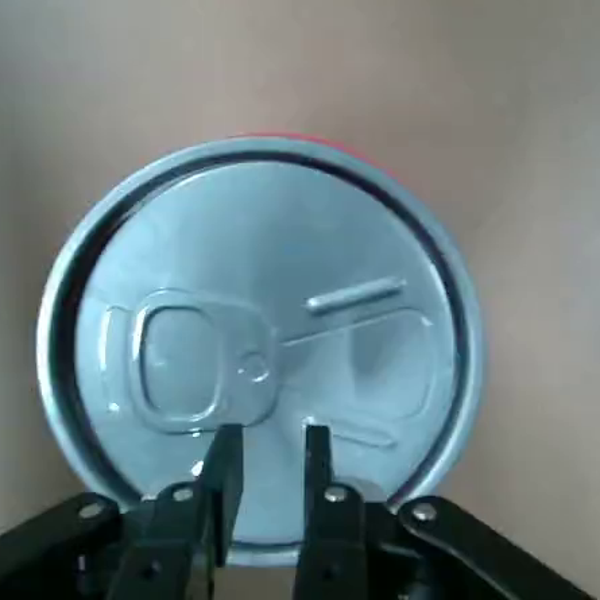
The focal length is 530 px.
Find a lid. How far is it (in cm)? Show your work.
Location: (260, 283)
Edges: (67, 243), (462, 444)
Span in pixels = sqrt((462 - 67)**2 + (444 - 243)**2) = 443 px
Real span ~ 16.3 cm
Distance = focal length * real span / span in pixels = 530 * 16.3 / 443 = 19.5 cm
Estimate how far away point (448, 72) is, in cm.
37.9
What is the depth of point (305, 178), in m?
0.194
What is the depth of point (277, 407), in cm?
20.0
